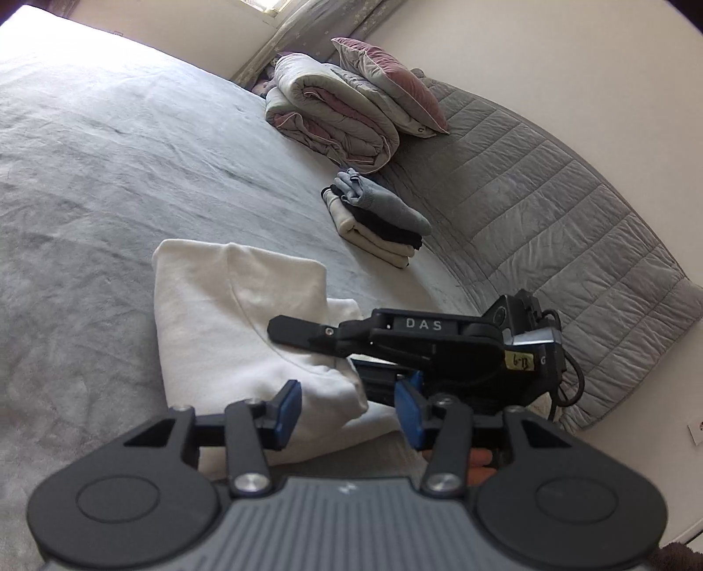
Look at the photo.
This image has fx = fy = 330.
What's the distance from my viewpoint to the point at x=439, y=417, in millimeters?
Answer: About 100 millimeters.
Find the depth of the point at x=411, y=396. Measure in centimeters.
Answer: 11.7 centimeters, roughly.
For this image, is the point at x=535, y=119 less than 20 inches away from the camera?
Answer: Nope
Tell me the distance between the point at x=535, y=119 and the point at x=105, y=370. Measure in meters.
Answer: 1.505 meters or so.
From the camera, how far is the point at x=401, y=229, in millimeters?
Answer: About 674 millimeters.
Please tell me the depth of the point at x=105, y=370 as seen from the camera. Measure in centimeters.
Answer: About 16.9 centimeters from the camera.
